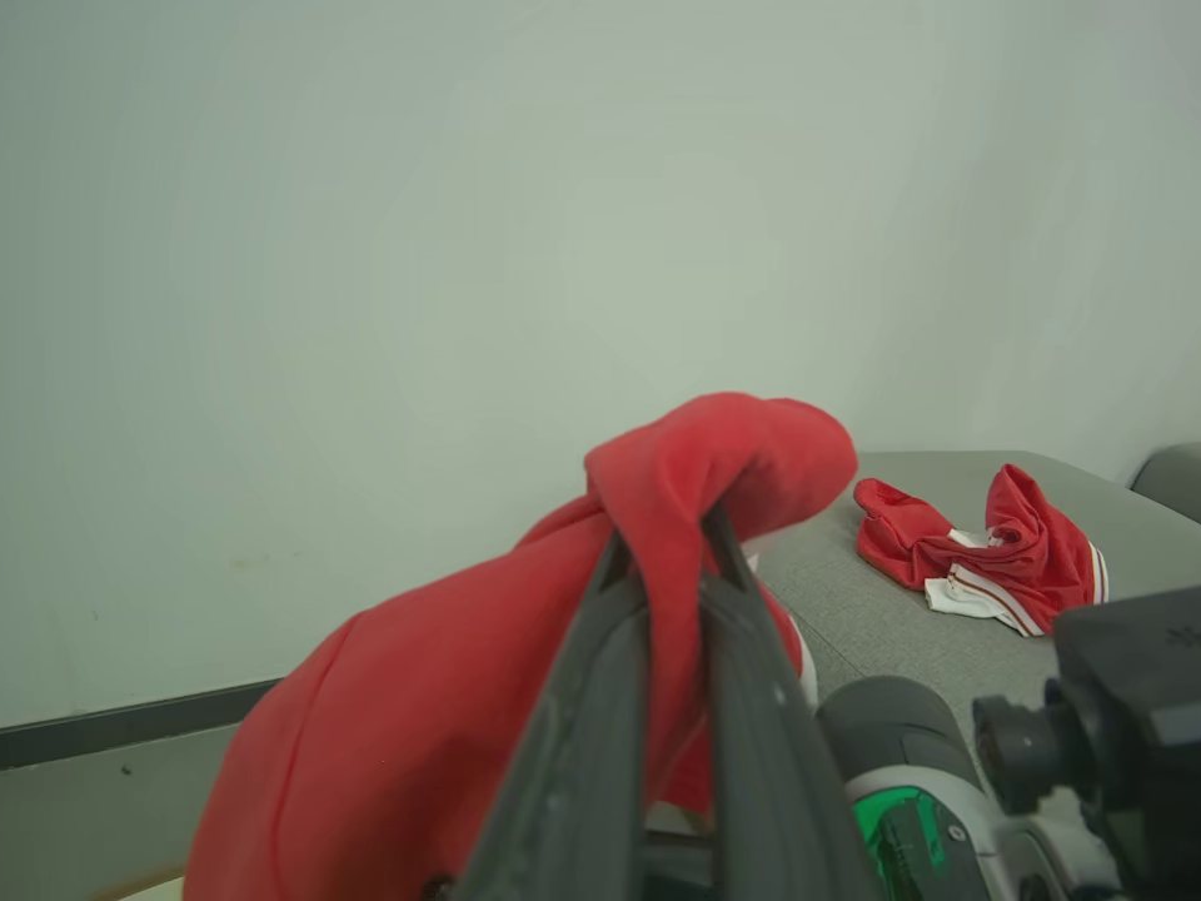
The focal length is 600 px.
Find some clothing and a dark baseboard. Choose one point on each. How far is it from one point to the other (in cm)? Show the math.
Clothing: pixel (1011, 573), depth ≈ 53.8 cm
Dark baseboard: pixel (21, 746), depth ≈ 53.1 cm
Difference in the image plane ≈ 94.0 cm
Depth difference = 53.8 - 53.1 = 0.7 cm
Distance = sqrt(difference in the image plane^2 + depth difference^2) = sqrt(94.0^2 + 0.7^2) = 94.0 cm
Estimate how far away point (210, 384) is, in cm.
50.3
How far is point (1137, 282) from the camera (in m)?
1.35
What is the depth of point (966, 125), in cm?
82.9
